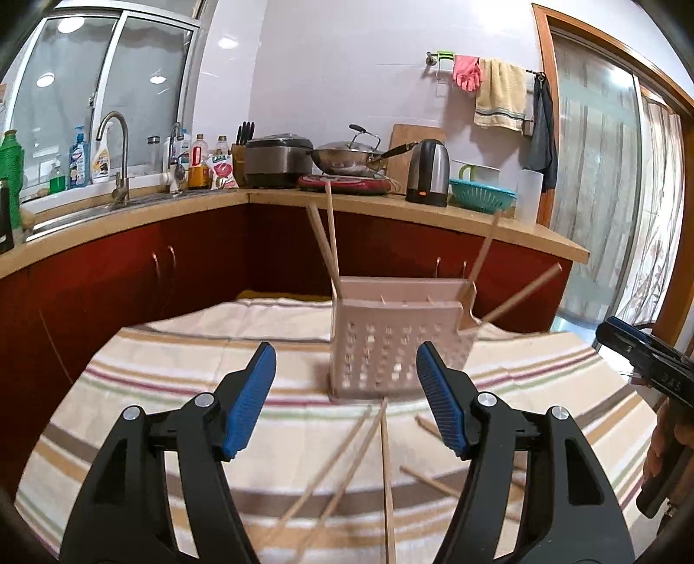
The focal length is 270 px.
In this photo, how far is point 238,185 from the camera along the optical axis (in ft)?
3.602

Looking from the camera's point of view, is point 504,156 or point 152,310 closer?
point 152,310

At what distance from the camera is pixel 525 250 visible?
0.604 meters

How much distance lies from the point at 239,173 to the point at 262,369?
1.206 meters

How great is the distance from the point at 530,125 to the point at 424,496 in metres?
1.303

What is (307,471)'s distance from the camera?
21.5 cm

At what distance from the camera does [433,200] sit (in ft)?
2.670

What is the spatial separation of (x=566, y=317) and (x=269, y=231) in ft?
5.857

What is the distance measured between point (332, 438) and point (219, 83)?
1.709 m

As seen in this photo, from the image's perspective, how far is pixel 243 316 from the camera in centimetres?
49.6

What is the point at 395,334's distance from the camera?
27.1 cm

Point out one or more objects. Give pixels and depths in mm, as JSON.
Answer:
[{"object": "pale perforated utensil basket", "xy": [393, 352], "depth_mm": 282}, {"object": "striped cloth", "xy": [174, 382], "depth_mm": 292}]

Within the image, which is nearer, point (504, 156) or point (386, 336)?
point (386, 336)

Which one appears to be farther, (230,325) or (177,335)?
(230,325)

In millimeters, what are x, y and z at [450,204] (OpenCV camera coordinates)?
(396, -292, 954)

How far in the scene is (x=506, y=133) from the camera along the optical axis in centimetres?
93.2

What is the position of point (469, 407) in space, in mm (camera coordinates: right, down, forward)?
(39, 41, 73)

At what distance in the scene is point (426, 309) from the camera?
0.854 ft
